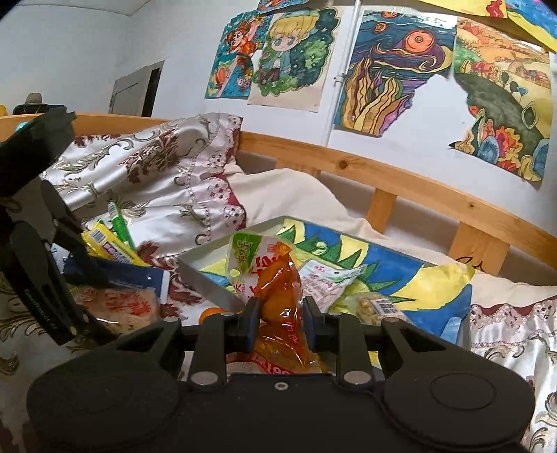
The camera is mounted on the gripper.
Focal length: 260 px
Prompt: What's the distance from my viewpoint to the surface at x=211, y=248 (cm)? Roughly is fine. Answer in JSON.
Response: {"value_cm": 38}

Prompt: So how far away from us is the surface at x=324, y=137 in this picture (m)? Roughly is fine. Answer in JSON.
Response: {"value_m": 0.63}

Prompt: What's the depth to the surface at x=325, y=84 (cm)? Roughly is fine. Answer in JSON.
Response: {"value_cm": 59}

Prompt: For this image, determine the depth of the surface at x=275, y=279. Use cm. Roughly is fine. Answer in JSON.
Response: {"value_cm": 15}

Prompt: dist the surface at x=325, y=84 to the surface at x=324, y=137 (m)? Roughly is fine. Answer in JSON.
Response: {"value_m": 0.15}

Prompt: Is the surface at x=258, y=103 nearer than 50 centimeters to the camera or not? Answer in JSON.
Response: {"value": false}

